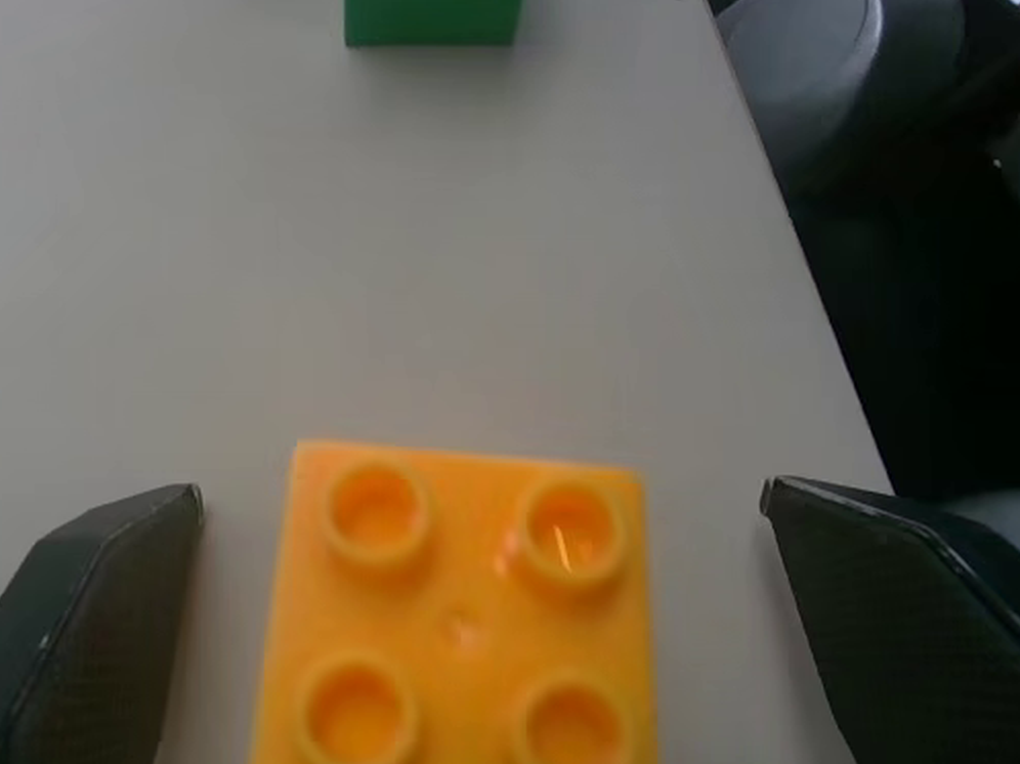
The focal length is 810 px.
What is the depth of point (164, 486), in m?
0.10
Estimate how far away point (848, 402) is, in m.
0.11
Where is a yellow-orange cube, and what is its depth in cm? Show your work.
Pixel: (455, 646)
Edge pixels: (268, 630), (649, 666)
Span in pixels = sqrt((649 - 268)^2 + (666 - 630)^2) = 383 px
True span: about 3.4 cm
Depth = focal length * true span / span in pixels = 810 * 3.4 / 383 = 7.2 cm
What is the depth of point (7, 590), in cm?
7.0
